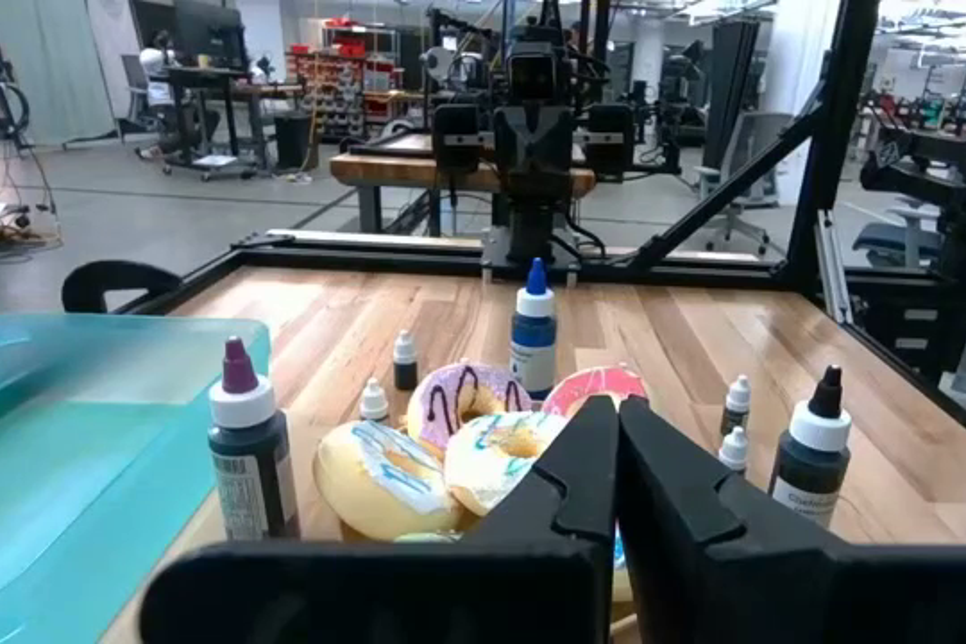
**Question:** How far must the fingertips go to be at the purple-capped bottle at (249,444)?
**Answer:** 24.0 cm

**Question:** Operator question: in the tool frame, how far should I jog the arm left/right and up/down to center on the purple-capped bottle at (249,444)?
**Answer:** left: 16.6 cm, down: 9.4 cm

